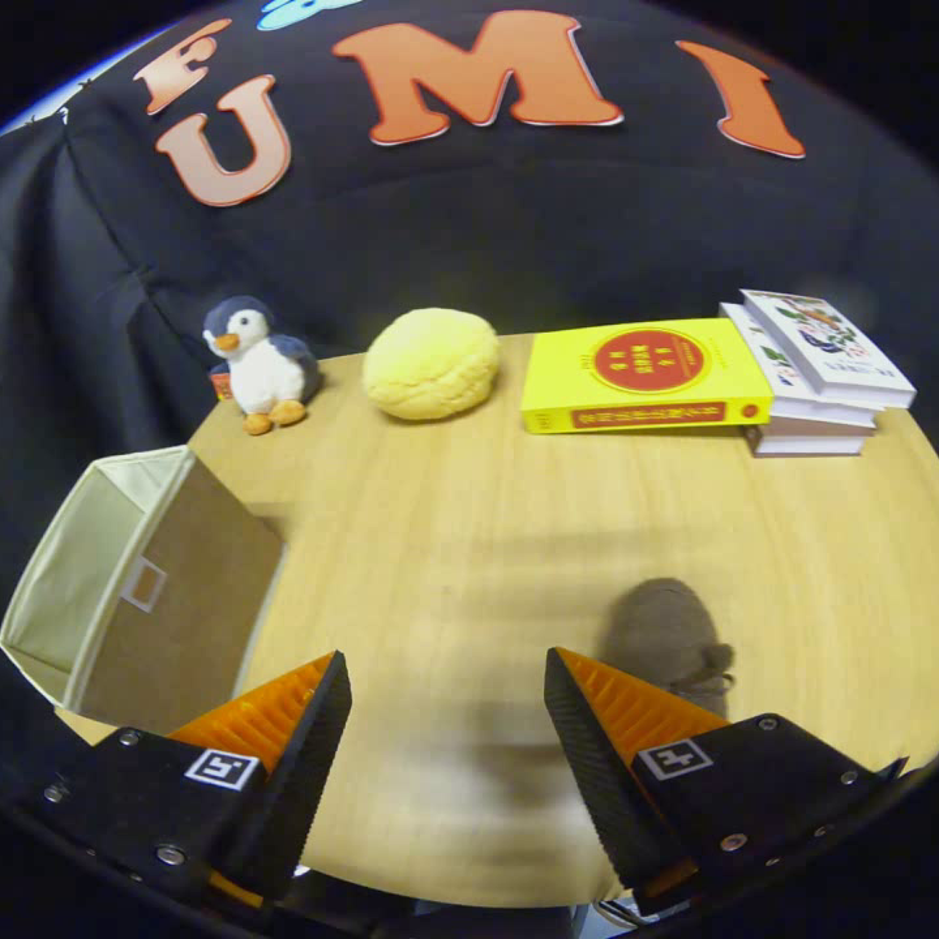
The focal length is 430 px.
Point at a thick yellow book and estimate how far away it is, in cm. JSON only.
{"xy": [665, 373], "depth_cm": 39.6}
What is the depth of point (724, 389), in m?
0.347
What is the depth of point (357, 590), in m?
0.380
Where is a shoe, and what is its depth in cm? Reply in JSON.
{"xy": [665, 647], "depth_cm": 21.6}
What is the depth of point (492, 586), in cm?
35.0
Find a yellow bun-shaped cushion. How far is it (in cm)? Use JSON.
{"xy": [433, 356], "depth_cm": 44.9}
